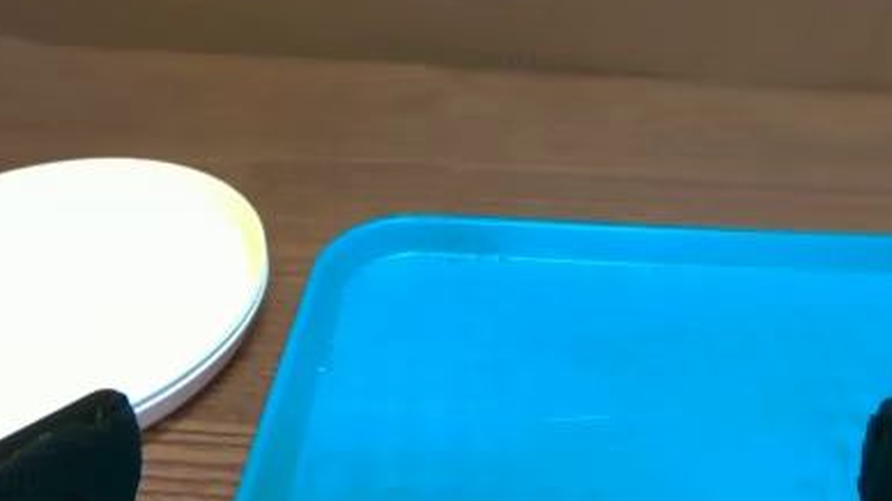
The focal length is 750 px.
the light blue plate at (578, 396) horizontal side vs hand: Right
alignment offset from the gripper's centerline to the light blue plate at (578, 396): Right by 31 millimetres, then down by 152 millimetres
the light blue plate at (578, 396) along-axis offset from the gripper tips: 168 millimetres
